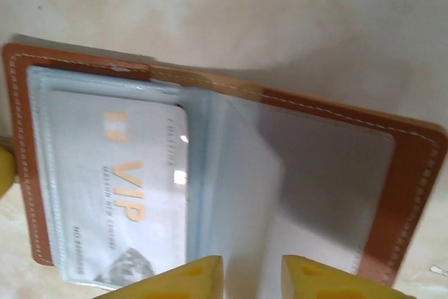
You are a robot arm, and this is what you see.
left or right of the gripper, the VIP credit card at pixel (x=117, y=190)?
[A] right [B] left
[B] left
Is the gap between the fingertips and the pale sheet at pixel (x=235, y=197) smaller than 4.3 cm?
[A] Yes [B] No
[A] Yes
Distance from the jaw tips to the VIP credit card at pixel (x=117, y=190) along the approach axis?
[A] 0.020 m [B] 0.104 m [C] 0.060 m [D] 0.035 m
[D] 0.035 m
